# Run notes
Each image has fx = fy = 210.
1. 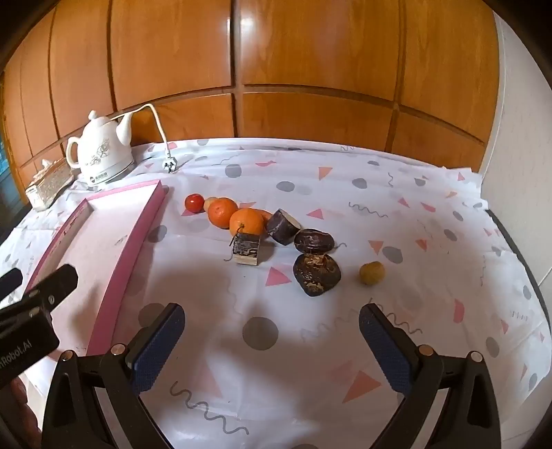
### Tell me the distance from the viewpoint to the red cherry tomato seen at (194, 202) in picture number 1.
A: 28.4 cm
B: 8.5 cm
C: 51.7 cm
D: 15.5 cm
A

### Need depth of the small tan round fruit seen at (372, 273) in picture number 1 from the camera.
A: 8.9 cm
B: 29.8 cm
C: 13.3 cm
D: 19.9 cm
D

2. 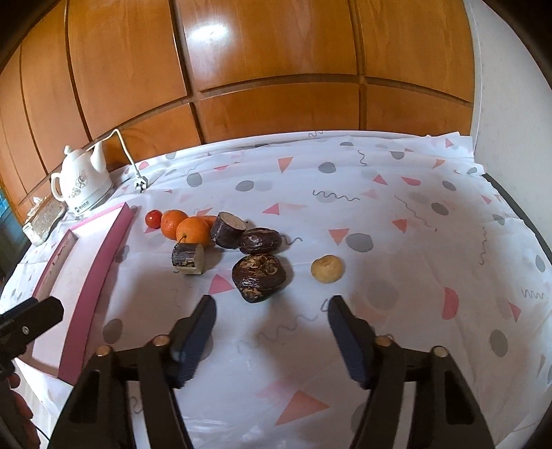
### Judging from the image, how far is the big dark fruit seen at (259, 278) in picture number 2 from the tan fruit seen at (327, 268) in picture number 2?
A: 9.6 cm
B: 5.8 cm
B

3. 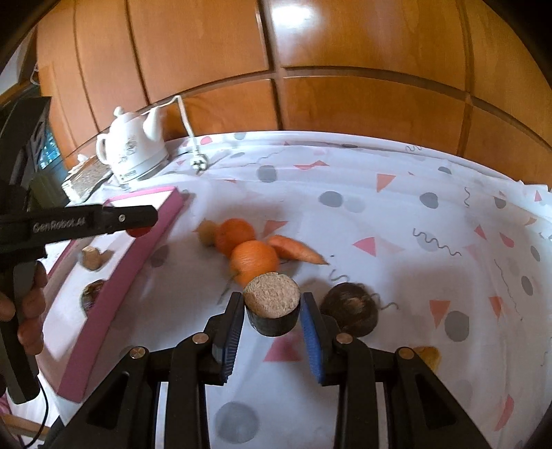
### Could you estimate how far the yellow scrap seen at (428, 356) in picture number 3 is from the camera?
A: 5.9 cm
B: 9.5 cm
B

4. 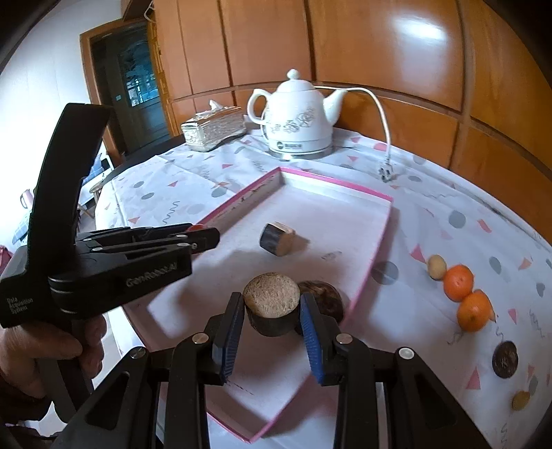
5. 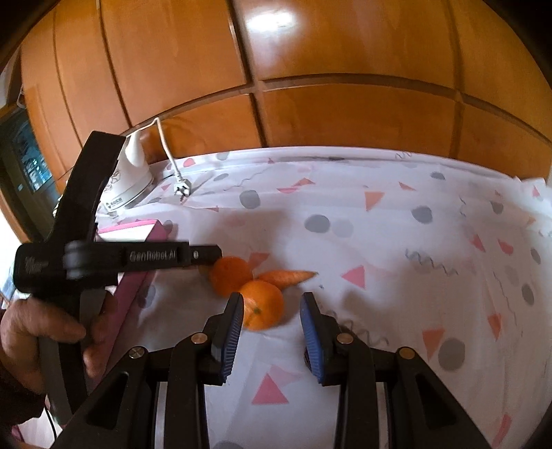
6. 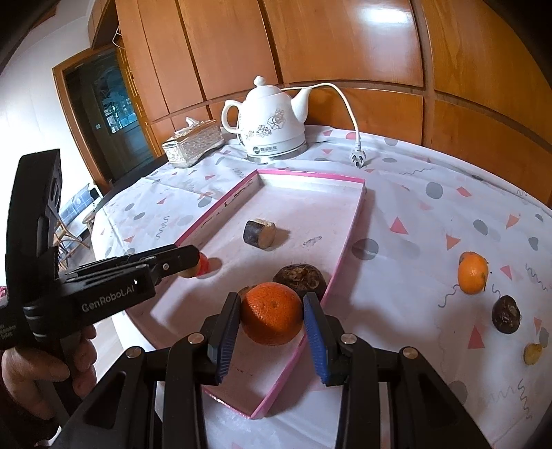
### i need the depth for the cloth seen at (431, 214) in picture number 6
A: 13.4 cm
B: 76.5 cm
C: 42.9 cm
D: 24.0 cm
D

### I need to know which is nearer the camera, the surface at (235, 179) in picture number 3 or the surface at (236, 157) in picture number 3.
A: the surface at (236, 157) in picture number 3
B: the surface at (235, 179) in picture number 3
B

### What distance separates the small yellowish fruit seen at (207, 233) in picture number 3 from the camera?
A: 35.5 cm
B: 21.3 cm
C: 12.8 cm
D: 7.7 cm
B

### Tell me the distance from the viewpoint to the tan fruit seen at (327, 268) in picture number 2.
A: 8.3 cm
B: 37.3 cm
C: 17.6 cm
C

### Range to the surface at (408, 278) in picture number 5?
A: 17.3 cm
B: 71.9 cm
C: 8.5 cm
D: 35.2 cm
A

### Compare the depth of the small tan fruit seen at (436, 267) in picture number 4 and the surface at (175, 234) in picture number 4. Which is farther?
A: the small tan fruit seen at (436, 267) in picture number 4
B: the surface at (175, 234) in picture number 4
A

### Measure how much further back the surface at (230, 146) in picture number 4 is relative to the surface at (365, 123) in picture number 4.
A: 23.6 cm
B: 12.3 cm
B

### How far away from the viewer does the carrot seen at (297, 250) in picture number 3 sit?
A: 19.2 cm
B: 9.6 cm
A

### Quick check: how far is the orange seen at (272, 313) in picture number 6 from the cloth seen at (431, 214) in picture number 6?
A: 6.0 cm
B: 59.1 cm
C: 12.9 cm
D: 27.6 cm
D

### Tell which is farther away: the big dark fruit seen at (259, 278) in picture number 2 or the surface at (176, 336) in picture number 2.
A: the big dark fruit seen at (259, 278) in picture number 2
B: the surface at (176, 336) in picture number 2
A

